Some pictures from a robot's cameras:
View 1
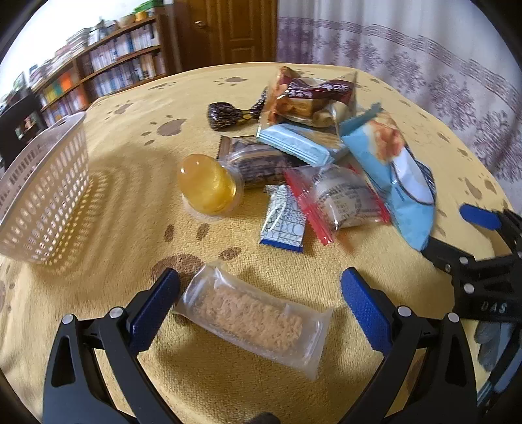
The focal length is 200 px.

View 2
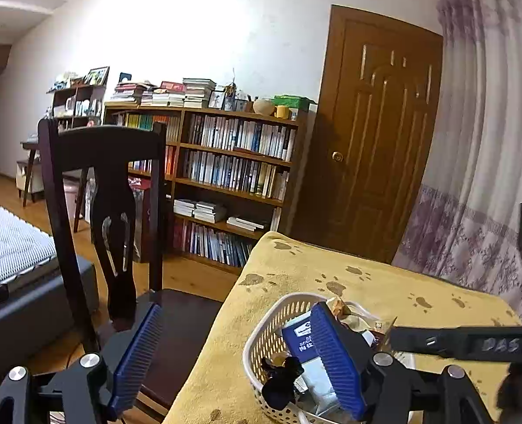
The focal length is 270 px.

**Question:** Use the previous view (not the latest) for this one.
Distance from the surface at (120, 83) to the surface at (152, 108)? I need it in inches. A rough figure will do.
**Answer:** about 61 in

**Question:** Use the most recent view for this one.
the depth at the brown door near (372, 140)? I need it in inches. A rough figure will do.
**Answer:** about 67 in

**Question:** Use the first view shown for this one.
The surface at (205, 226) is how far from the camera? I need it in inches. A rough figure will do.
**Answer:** about 5 in

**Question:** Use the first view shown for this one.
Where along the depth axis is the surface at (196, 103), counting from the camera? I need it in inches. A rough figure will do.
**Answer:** about 10 in

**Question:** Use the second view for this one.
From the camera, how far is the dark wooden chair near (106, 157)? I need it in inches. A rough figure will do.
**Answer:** about 22 in

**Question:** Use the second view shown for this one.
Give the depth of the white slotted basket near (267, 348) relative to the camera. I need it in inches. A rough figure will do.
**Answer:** about 10 in

